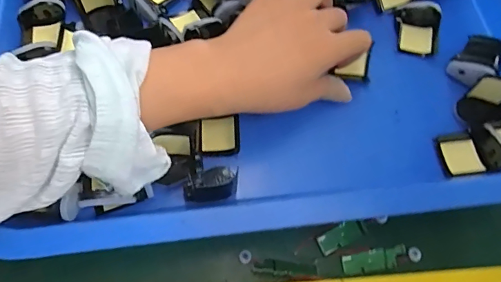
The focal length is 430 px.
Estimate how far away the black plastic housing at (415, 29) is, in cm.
36.0
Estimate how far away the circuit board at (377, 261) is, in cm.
28.4
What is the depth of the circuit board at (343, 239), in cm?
29.0
